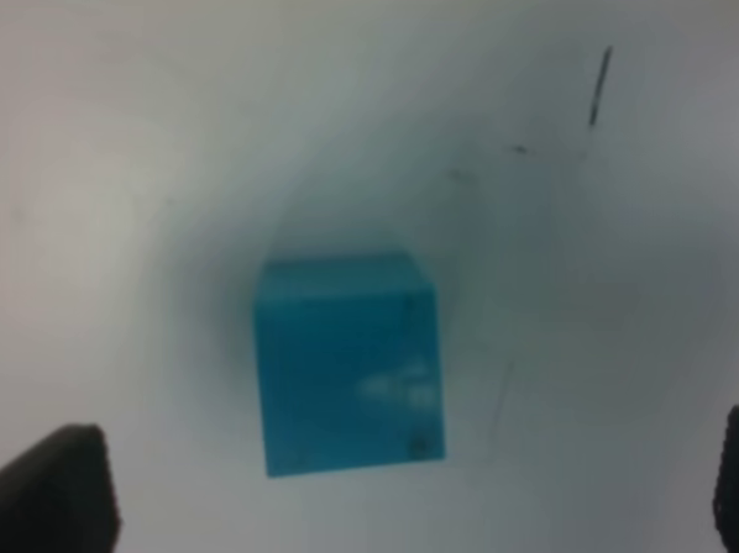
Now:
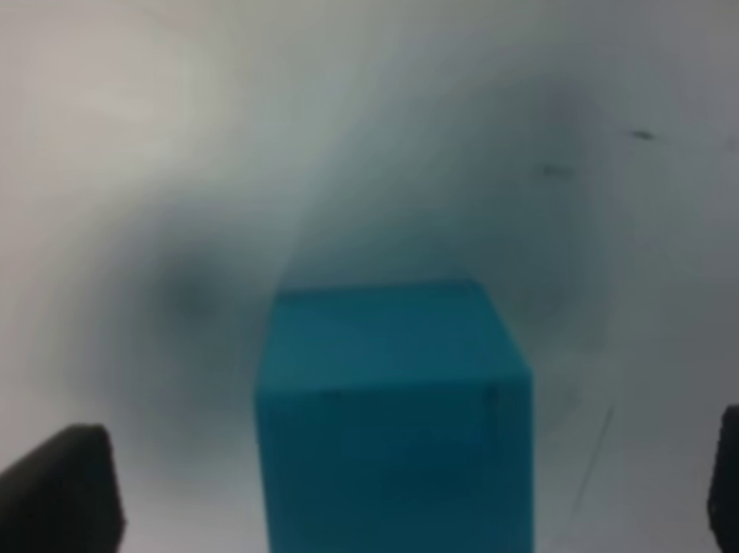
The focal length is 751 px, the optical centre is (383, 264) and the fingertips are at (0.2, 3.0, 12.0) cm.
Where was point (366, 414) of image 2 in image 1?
[329, 320]
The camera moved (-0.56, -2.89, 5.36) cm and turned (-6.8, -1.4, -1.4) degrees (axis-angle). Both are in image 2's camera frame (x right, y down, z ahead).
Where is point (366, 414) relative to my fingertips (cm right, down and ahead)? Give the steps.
In image 1: (329, 320)
Lens distortion: small
Corrected for the turn = (329, 320) rotated by (6.8, 1.4, 1.4) degrees = (347, 230)
Parallax in y = 230 − 414 = -184 px
Pixels from centre = 230 − 264 = -34 px
Depth = (focal length × move down − pixels from centre × move ahead) ÷ parallax = (751 × (-2.89) − (-34) × 5.36) ÷ (-184) = (-2170.39 − (-182.24)) ÷ (-184) = -1988.15 ÷ (-184) = 10.8 cm
Right of the camera = (x − centre x) × depth ÷ focal length = (366 − 383) × 10.8 ÷ 751 = -0.2 cm
Down from the camera = (y − centre y) × depth ÷ focal length = (414 − 264) × 10.8 ÷ 751 = 2.2 cm
Offset = (right, down, depth) − fingertips = (-0.2, 2.2, 10.8) − (0.2, 3.0, 12.0) = (-0.4, -0.8, -1.2) cm
Would the fingertips close on that exact spot? maybe
